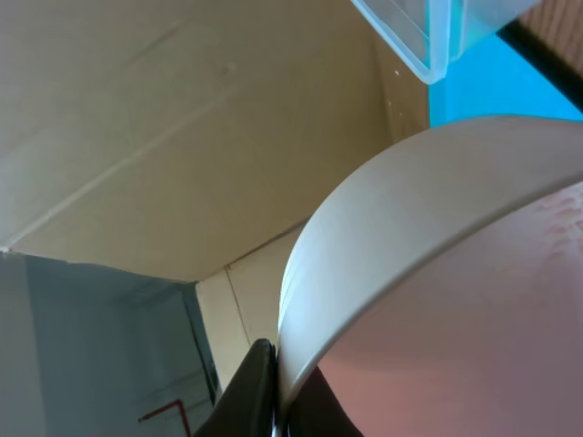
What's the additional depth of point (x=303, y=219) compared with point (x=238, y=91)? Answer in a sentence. The gap is 55.5 cm.
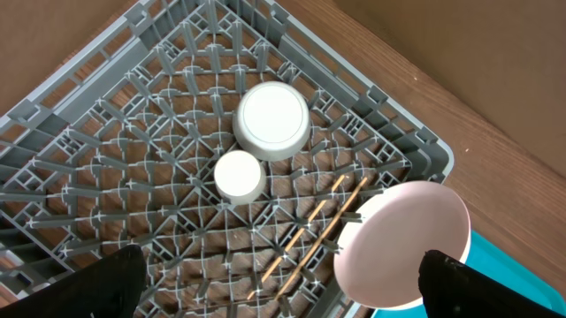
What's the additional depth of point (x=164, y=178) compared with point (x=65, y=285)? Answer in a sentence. The gap is 38.2 cm.
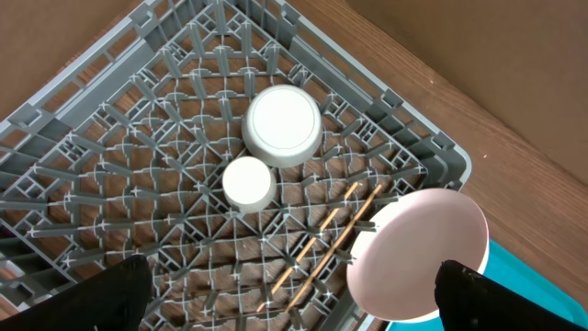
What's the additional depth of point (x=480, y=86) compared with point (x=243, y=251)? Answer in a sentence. The gap is 7.8 cm.
